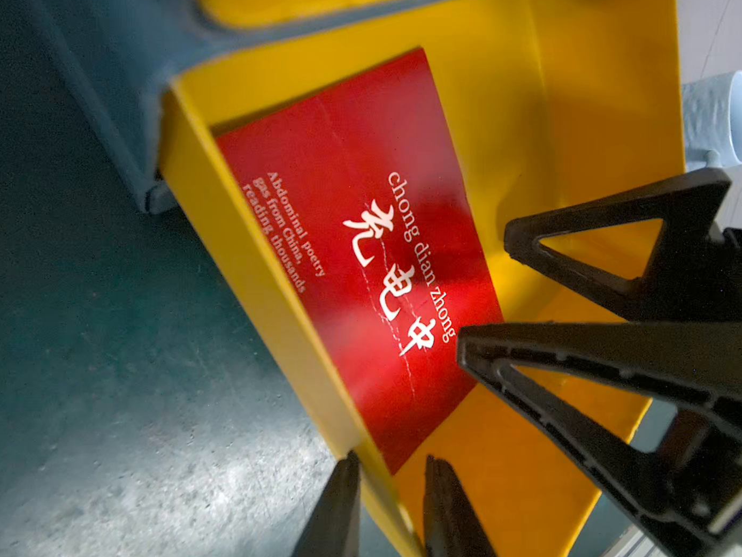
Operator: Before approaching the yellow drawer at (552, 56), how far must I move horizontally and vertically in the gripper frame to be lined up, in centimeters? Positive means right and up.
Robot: [8.1, 10.1]
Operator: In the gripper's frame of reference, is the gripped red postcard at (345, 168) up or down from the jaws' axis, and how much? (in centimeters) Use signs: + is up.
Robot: 6.4
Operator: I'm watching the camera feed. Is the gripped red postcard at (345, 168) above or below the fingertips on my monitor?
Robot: Above
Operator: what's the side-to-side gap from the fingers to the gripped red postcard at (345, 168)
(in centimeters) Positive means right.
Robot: -1.8
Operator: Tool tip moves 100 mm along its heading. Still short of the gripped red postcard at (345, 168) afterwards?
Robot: No
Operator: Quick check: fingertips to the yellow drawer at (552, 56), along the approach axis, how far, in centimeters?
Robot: 15.4
